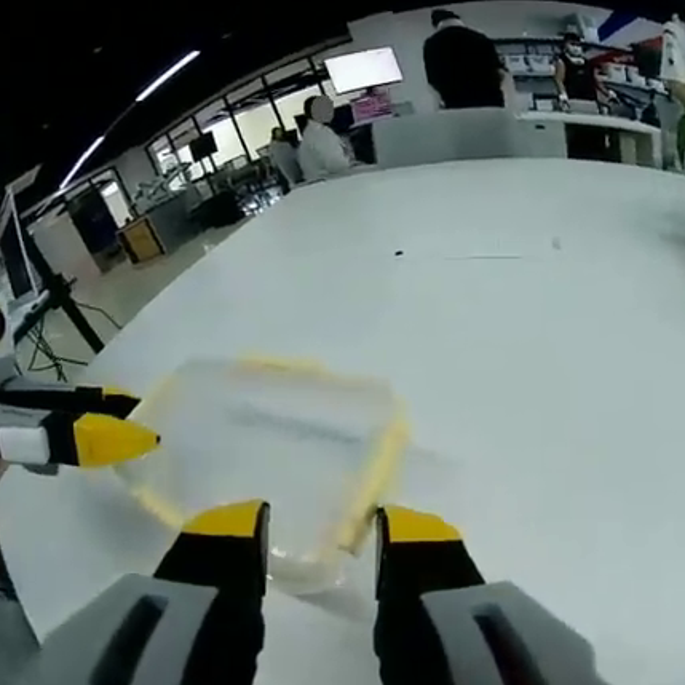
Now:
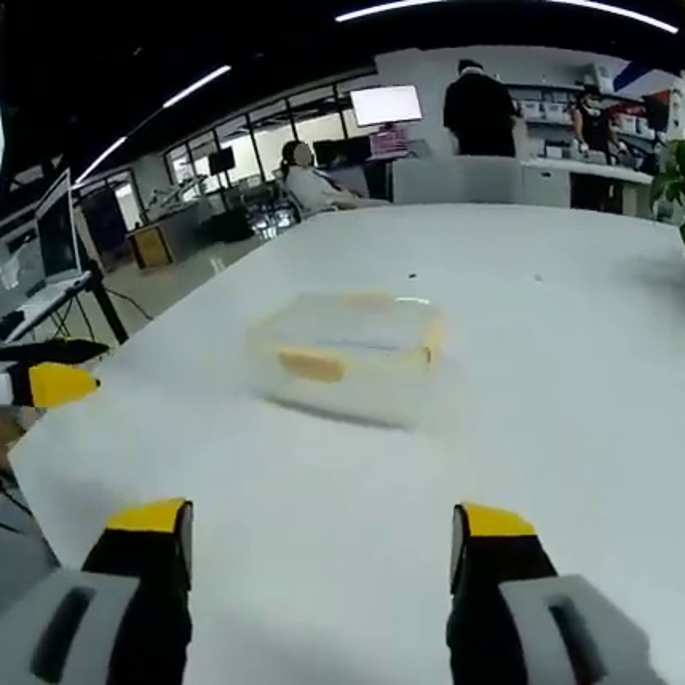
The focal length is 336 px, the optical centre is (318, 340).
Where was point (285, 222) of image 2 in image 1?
[275, 200]
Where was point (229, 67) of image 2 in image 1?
[198, 52]
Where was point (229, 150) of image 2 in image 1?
[209, 135]
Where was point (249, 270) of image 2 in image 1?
[219, 263]
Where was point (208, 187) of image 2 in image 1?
[193, 174]
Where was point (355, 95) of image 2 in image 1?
[330, 62]
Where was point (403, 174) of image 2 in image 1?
[388, 135]
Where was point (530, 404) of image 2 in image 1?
[566, 440]
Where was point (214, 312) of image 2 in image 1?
[178, 319]
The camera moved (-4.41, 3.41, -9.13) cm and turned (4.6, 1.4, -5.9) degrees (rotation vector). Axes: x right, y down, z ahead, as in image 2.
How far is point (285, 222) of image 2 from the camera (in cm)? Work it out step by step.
In image 1: (275, 200)
Lens distortion: too large to triangulate
Depth ≈ 419.5 cm
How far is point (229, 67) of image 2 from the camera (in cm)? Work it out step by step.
In image 1: (198, 52)
Lens distortion: too large to triangulate
Depth ≈ 302.0 cm
